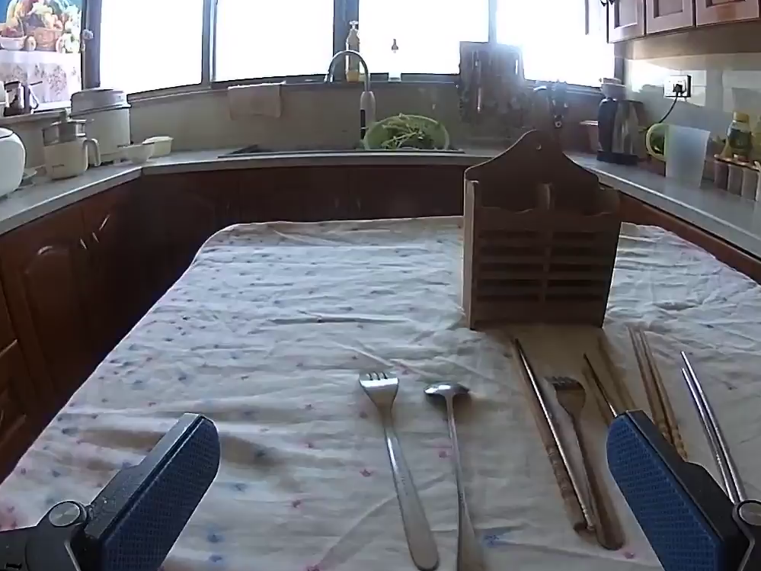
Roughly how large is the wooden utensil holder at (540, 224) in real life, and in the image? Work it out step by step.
Real size ≈ 19.0 cm
Edge pixels: (540, 323), (543, 135)
Size in the image = √((543 - 540)² + (323 - 135)²) = 188 px
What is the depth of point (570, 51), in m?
1.958
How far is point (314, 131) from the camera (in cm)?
185.9
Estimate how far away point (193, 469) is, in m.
0.089
